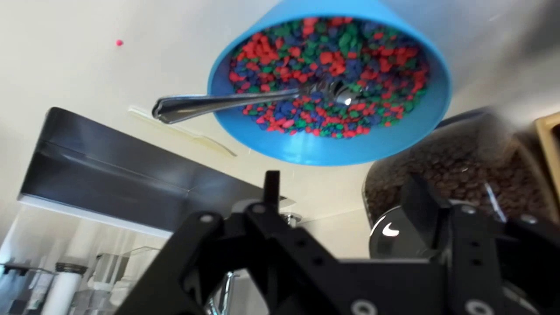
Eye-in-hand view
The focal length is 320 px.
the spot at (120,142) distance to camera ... 47 centimetres
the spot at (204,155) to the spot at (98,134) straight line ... 15 centimetres
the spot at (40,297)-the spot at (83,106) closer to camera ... the spot at (83,106)
